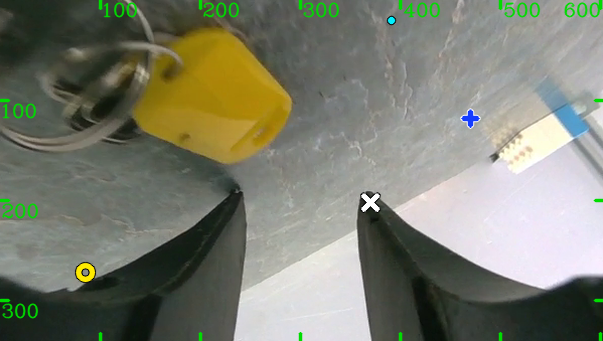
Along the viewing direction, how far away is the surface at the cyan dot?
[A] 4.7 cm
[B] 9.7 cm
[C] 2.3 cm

[B] 9.7 cm

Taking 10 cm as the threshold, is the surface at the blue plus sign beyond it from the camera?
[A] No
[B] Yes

[B] Yes

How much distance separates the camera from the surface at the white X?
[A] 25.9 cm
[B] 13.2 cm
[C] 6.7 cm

[B] 13.2 cm

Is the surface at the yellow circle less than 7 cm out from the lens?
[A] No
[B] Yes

[A] No

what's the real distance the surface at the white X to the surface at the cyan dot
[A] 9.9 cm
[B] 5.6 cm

[B] 5.6 cm

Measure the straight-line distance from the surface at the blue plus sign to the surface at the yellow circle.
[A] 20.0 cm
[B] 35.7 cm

[A] 20.0 cm

